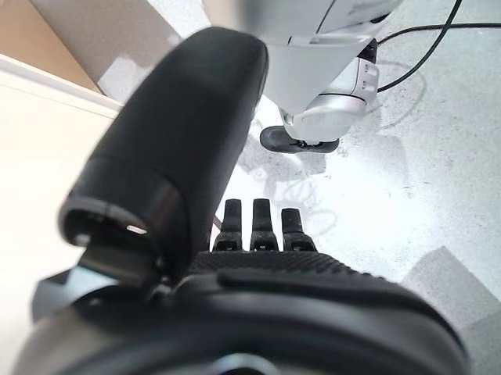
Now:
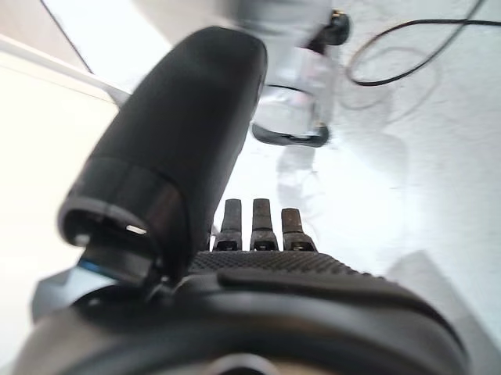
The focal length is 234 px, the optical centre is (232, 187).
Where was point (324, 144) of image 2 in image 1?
[332, 149]
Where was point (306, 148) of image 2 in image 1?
[315, 154]
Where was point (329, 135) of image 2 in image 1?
[337, 140]
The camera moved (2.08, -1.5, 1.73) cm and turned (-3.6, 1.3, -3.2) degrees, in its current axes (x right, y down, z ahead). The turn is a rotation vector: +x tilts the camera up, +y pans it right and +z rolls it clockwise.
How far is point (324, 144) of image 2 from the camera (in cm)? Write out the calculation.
Same point in image 1: (332, 149)
Lens distortion: small
With the camera's turn undone = (332, 149) rotated by (3.6, -1.3, 3.2) degrees = (329, 140)
Shift in x = 329 - 324 = 5 px, too small to triangulate
Depth ≈ 60.7 cm
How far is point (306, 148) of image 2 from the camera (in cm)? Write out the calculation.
Same point in image 1: (315, 154)
Lens distortion: small
With the camera's turn undone = (315, 154) rotated by (3.6, -1.3, 3.2) degrees = (312, 144)
Shift in x = 312 - 306 = 6 px, too small to triangulate
Depth ≈ 62.8 cm
